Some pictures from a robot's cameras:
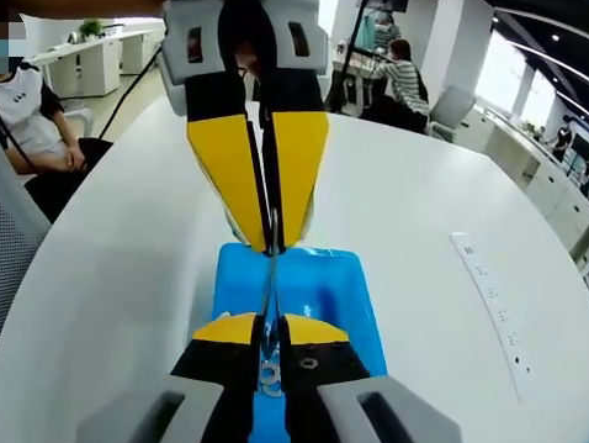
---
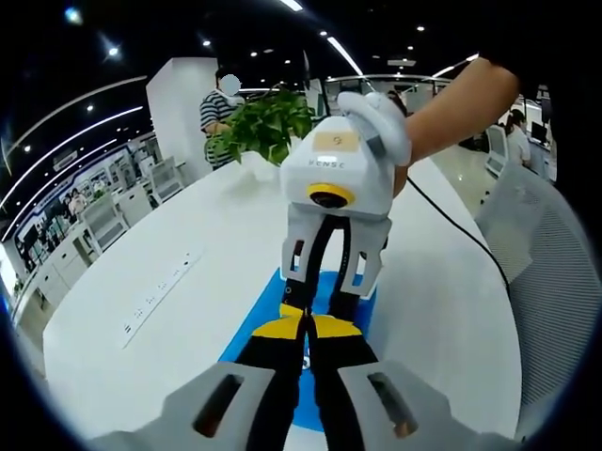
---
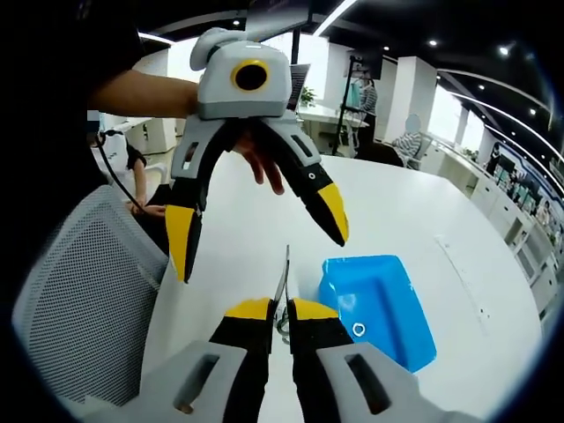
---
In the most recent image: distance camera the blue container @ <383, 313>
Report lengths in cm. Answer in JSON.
{"estimate_cm": 21.1}
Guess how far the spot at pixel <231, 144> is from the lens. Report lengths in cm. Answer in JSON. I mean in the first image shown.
{"estimate_cm": 8.1}
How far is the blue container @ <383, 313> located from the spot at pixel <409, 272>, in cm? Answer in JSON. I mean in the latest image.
{"estimate_cm": 11.1}
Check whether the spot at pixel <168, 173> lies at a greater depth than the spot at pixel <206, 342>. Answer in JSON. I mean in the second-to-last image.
{"estimate": true}
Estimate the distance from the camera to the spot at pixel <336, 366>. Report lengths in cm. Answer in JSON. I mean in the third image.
{"estimate_cm": 4.4}
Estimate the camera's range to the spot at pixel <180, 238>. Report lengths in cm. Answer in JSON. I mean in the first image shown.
{"estimate_cm": 26.6}
